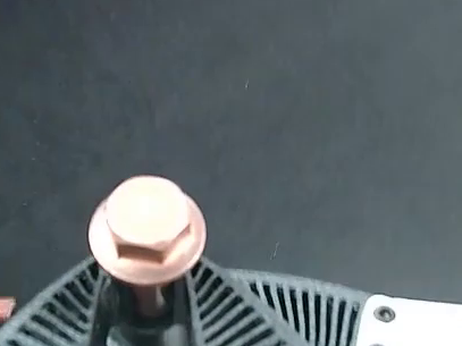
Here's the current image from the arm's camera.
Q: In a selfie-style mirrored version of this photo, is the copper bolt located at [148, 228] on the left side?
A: no
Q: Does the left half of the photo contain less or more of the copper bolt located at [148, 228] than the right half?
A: more
